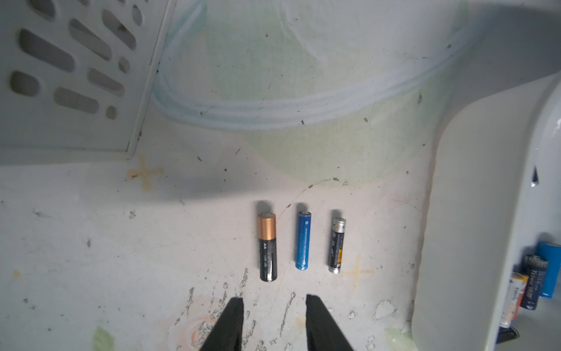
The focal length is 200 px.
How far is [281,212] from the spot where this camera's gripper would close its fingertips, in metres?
0.068

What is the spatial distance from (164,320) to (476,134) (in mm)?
257

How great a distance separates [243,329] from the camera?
16.9cm

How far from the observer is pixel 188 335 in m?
0.164

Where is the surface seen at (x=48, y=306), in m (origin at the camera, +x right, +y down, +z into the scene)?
(-0.170, 0.084, 0.146)

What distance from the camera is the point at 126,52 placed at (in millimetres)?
101

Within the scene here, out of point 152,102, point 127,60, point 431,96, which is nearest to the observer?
point 127,60

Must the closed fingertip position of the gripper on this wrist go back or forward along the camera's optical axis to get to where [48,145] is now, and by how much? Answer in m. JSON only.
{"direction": "back", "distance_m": 0.018}

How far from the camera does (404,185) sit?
165mm

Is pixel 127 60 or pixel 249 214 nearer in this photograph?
pixel 127 60

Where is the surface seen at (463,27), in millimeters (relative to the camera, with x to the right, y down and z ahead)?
(143, -112, 149)

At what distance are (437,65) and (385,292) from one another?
0.182m

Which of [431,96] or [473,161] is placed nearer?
[473,161]

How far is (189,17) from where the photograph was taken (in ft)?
0.417

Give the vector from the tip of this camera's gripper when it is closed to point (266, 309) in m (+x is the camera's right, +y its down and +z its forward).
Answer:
(-0.007, 0.049, 0.073)

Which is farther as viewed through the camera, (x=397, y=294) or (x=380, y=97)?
(x=397, y=294)

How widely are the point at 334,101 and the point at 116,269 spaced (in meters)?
0.203

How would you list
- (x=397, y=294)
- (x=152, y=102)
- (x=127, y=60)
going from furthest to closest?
(x=397, y=294), (x=152, y=102), (x=127, y=60)

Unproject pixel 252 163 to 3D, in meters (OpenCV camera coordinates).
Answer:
(-0.017, -0.015, 0.148)

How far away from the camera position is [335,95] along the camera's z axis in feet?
0.481

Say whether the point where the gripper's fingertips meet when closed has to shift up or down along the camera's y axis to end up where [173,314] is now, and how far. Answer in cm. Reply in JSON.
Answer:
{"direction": "down", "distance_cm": 4.8}

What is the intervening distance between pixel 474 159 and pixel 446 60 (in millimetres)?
80

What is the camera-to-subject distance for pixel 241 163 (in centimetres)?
14.7

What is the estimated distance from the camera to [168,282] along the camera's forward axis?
15.5 cm

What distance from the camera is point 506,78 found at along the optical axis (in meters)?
0.160

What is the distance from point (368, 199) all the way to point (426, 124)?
0.237 feet

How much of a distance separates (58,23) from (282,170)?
12.4 centimetres
